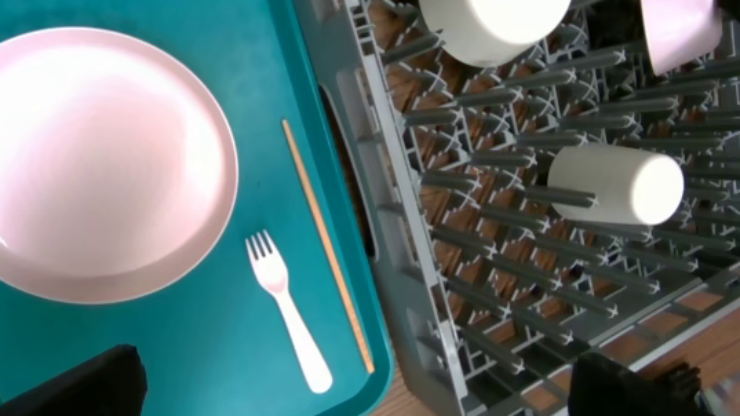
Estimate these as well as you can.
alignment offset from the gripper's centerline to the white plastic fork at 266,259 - left 75mm, then down 123mm
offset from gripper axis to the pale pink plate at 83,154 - left 193mm, then down 30mm
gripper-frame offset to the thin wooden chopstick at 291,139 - left 54mm, then down 35mm, then forward 278mm
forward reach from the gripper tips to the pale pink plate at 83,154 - 226mm
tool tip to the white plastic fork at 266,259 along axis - 238mm
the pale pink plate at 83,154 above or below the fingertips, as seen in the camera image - above
